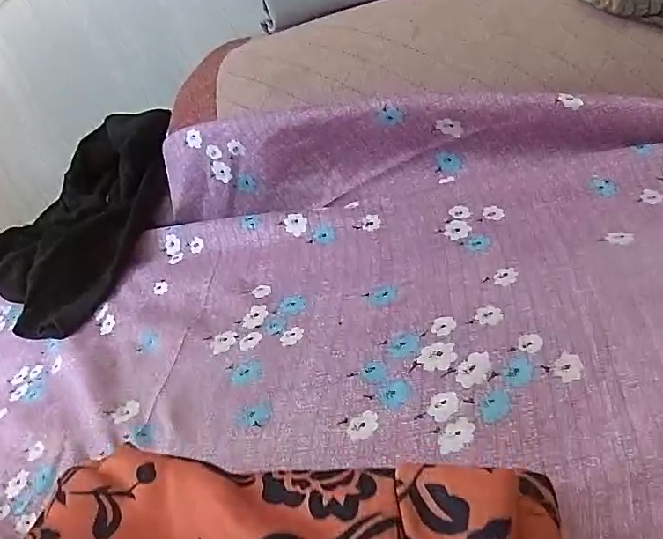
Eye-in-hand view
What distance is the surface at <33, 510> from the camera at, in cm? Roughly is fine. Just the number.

31

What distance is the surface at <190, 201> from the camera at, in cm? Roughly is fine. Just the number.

61

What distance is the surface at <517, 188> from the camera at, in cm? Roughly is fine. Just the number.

46

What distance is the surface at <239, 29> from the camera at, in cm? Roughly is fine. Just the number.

78

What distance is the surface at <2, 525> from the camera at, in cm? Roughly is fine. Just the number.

29

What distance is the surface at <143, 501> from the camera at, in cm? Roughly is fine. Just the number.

22

